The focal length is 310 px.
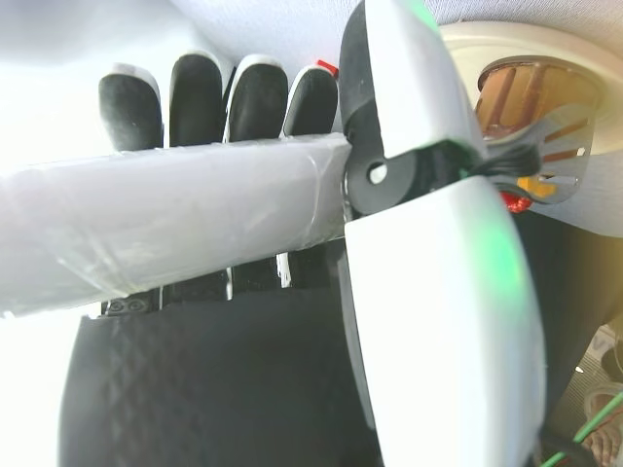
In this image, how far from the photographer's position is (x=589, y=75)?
12.7 centimetres

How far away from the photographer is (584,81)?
0.130m

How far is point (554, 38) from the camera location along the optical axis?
0.116 m
